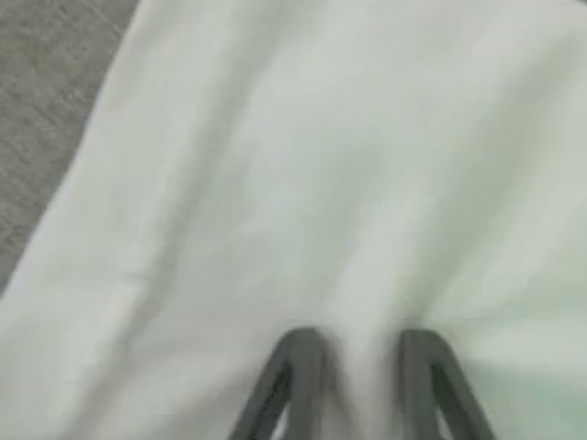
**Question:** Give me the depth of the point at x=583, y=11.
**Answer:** 105 millimetres.

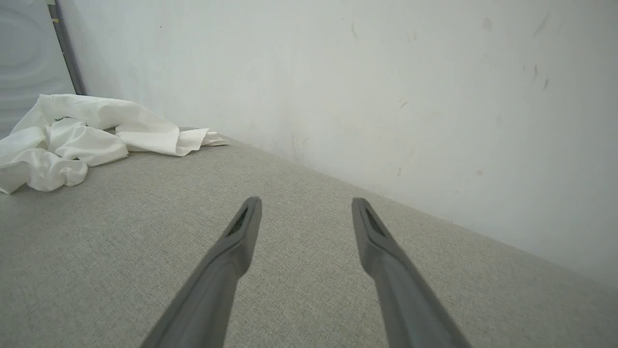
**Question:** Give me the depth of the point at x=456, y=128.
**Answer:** 379 millimetres.

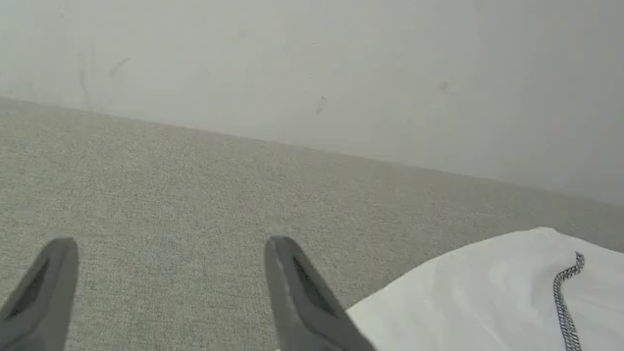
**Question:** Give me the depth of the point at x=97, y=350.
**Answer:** 169 millimetres.

